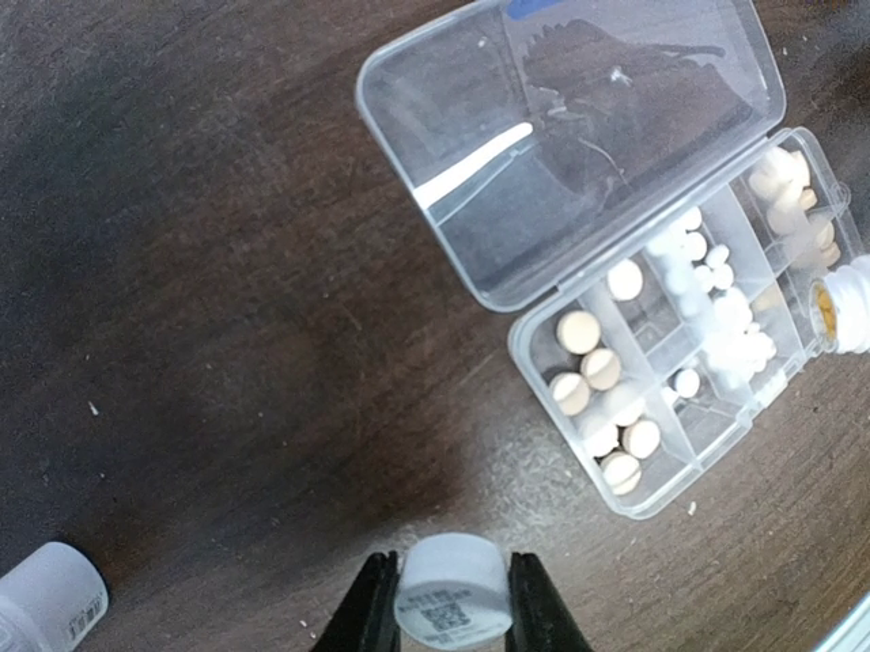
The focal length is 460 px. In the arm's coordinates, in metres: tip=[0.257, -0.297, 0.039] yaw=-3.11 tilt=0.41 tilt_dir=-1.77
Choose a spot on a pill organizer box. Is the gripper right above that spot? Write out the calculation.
Pill organizer box: pixel (551, 132)
Spot straight below the gripper: (451, 576)
Offset right in the picture ≈ 0.031 m
Offset up in the picture ≈ 0.111 m
Picture right, in the arm's axes = (cos(yaw), sin(yaw)) = (cos(-3.11), sin(-3.11)) = (-1.000, -0.032)
Picture up, in the arm's axes = (-sin(yaw), cos(yaw)) = (0.032, -1.000)
Move = offset right · picture right + offset up · picture up = 0.031 · (-1.000, -0.032) + 0.111 · (0.032, -1.000) = (-0.027, -0.112) m
New position = tip + move = (0.257, -0.297) + (-0.027, -0.112) = (0.230, -0.409) m
Length of the move = √((-0.027)² + (-0.112)²) = 0.115 m
Lined up (within 0.02 m)? 0.115 ≥ 0.02, so no
